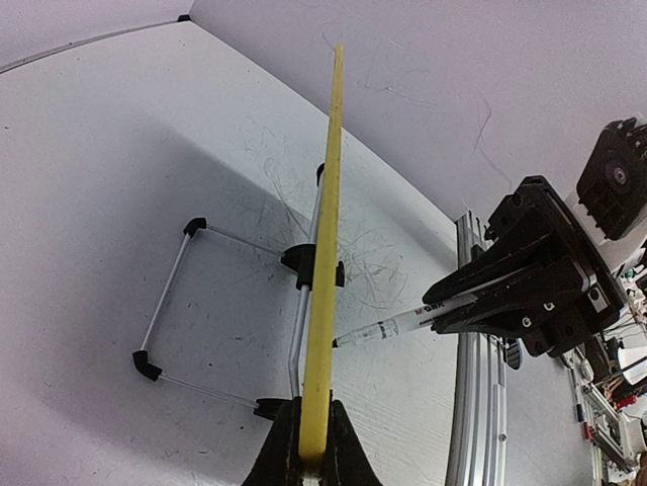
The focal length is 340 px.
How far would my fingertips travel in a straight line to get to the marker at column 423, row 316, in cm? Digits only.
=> 8.4
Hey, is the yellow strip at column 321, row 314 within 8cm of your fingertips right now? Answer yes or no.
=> Yes
